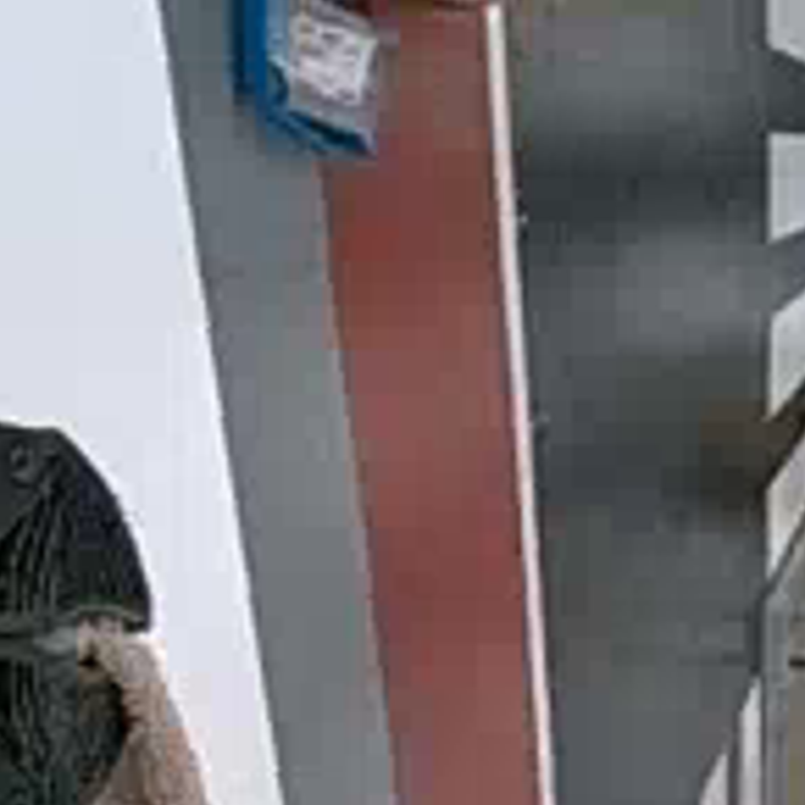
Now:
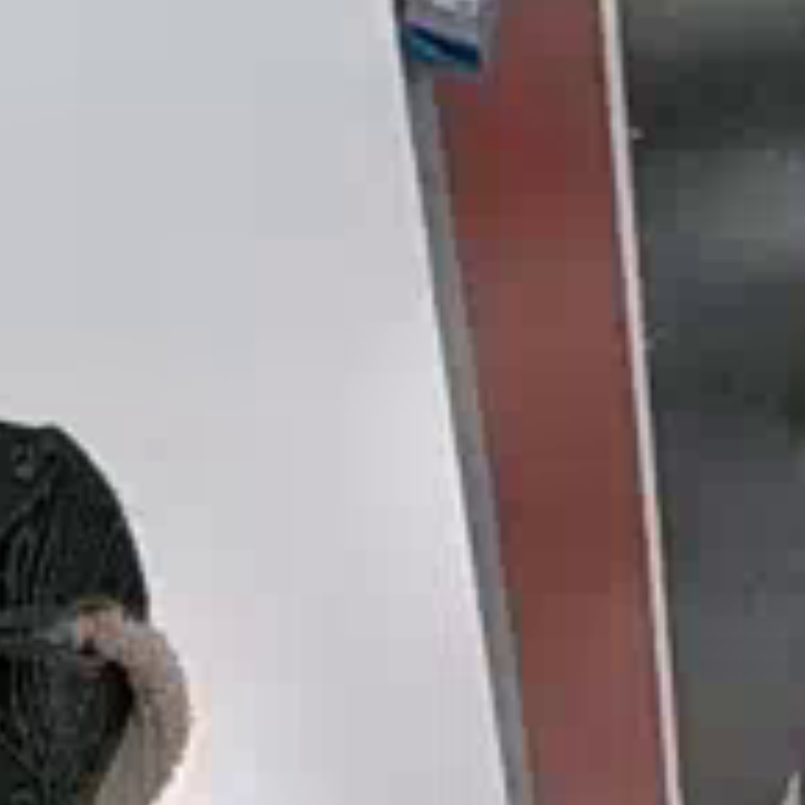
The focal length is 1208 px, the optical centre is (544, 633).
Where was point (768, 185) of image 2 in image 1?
[659, 272]
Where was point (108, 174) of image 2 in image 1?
out of view
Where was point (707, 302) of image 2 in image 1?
[596, 382]
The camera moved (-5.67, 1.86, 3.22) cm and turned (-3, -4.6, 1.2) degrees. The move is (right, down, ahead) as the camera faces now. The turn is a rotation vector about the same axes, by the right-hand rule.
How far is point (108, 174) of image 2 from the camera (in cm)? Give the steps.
Match in image 1: out of view, so can't triangulate
Depth ~ 35.9 cm
